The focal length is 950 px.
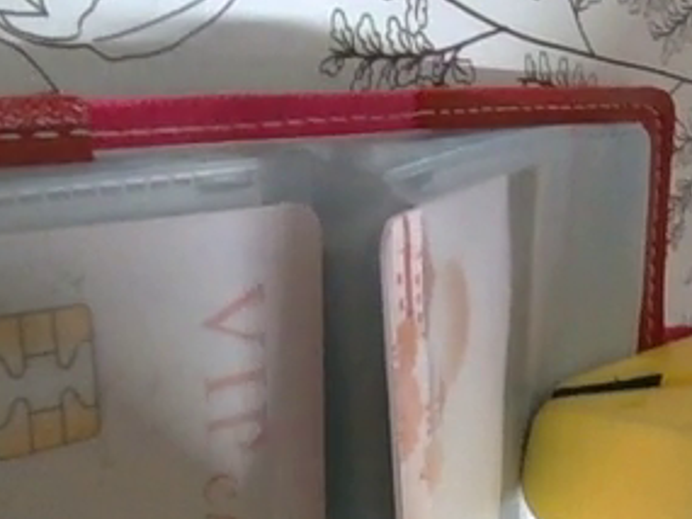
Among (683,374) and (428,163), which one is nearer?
(428,163)

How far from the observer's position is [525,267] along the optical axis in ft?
0.40

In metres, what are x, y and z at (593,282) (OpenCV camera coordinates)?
(0.036, 0.003, 0.138)

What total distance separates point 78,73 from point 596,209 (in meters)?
0.08

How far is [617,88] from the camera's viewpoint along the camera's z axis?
0.456 feet

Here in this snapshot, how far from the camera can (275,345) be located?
0.09m

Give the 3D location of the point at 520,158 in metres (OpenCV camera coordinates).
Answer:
(0.022, -0.012, 0.118)

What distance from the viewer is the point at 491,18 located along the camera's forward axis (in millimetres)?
123

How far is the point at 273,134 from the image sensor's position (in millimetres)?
94

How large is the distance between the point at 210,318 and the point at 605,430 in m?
0.06

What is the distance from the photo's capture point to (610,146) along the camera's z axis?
0.14 meters

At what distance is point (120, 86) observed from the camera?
9.0cm

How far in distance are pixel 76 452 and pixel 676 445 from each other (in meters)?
0.06

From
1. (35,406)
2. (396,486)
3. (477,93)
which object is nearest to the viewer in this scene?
(35,406)

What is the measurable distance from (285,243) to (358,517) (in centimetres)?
3.3

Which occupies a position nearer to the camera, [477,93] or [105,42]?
[105,42]

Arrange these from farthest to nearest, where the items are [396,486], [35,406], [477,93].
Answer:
[477,93], [396,486], [35,406]

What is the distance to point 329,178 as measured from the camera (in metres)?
0.09

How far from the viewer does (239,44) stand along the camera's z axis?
0.10m

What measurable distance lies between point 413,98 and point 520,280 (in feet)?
0.09

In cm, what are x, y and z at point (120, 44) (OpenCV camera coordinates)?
(-2.1, -1.9, 9.0)

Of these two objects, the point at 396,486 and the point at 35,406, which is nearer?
the point at 35,406
